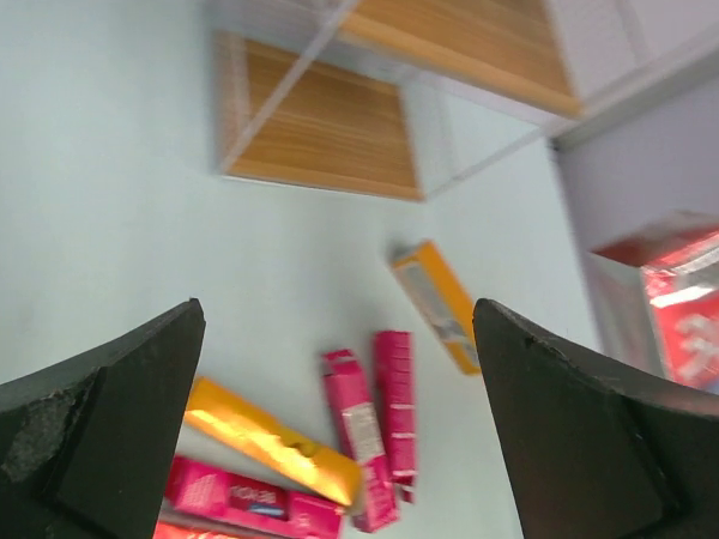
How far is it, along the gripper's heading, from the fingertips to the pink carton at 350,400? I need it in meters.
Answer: 0.112 meters
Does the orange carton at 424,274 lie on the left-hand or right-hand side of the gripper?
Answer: Right
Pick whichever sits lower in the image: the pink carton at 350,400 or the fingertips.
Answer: The pink carton at 350,400
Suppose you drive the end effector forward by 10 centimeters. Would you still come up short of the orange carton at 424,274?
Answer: Yes
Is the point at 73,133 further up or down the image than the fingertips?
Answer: Up
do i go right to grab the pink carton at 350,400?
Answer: Yes
